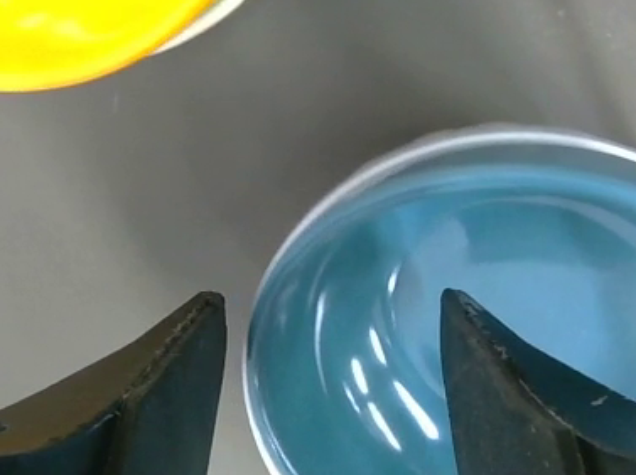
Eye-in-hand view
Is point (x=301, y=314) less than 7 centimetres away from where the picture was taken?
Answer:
no
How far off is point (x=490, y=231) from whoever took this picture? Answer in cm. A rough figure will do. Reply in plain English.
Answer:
Point (x=490, y=231) appears at a camera distance of 18 centimetres.
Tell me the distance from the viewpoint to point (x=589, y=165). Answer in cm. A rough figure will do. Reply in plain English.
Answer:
The distance from the camera to point (x=589, y=165) is 11 centimetres.
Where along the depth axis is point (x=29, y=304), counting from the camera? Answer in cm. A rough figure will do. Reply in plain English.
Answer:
Point (x=29, y=304) has a depth from the camera of 23 centimetres.
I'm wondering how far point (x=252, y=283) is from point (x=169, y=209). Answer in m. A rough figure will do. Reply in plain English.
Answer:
distance from point (x=169, y=209) to point (x=252, y=283) is roughly 0.04 metres
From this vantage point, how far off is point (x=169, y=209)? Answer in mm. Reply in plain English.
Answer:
Looking through the camera, point (x=169, y=209) is about 213 millimetres away.
